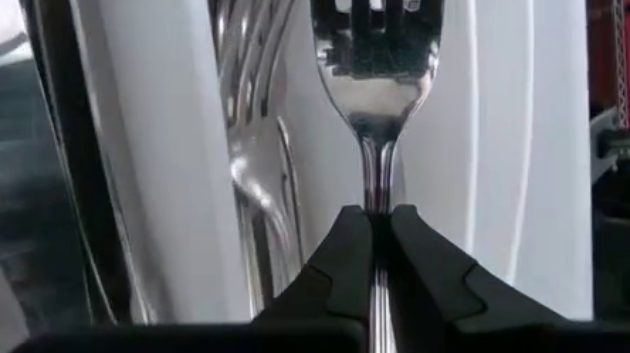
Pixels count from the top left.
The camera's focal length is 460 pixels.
Q: Pixel (190, 251) and pixel (485, 141): which of them is farther from the lens?
A: pixel (485, 141)
Q: Pixel (270, 237) and pixel (388, 194): which of them is farther from the lens?
A: pixel (270, 237)
Q: Pixel (521, 33) and pixel (325, 156): which of them is farther from the lens?
A: pixel (521, 33)
